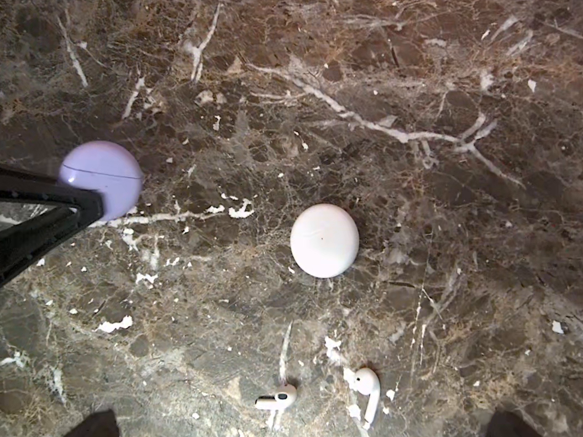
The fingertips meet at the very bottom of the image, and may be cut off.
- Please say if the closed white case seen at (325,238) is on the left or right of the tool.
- Hmm, right.
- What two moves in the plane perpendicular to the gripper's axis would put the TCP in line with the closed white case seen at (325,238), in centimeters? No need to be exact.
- You'd move 2 cm to the right and 4 cm down.
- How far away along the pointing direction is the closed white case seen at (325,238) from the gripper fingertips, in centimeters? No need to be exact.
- It's 17 cm.
